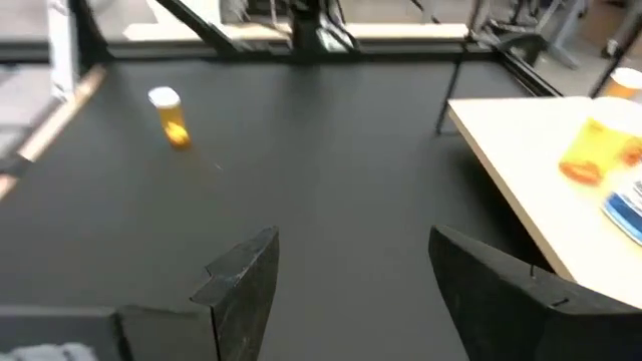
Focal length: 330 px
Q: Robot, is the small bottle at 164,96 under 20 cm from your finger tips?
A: no
